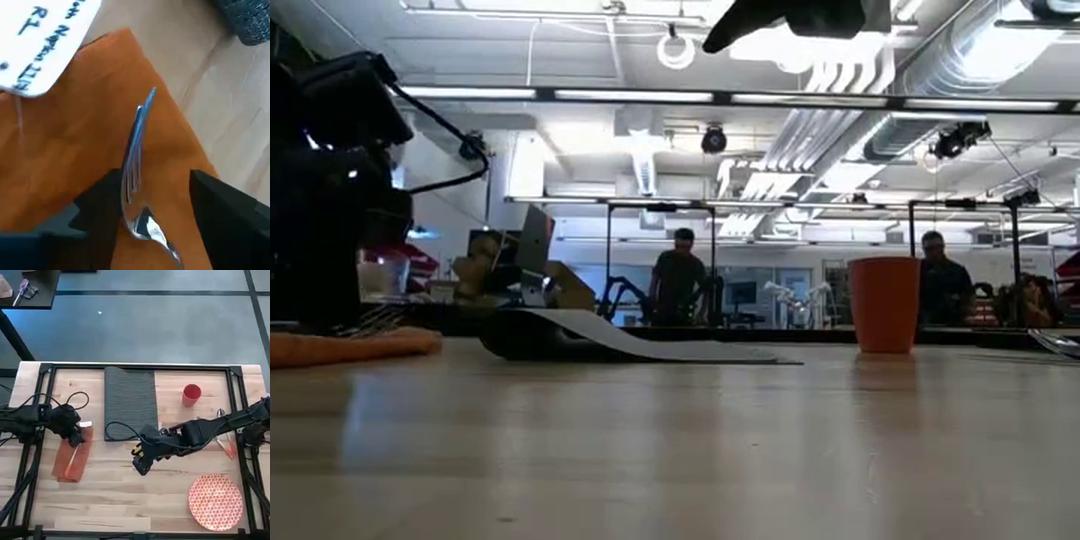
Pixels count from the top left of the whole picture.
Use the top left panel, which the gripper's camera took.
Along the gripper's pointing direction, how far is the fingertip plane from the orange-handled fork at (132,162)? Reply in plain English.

The fingertips would draw even with the orange-handled fork at (132,162) after a forward move of 0.6 cm.

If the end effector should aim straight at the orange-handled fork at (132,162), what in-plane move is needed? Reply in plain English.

Relative to where the gripper currently aims, the orange-handled fork at (132,162) lies 1.0 cm left and 0.6 cm up.

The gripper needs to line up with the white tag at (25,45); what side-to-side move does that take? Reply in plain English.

The off-center distance of the white tag at (25,45) from the gripper centerline is 5.0 cm left.

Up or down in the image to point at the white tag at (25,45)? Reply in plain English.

In the wrist camera image, pointing straight at the white tag at (25,45) requires the gripper to move up.

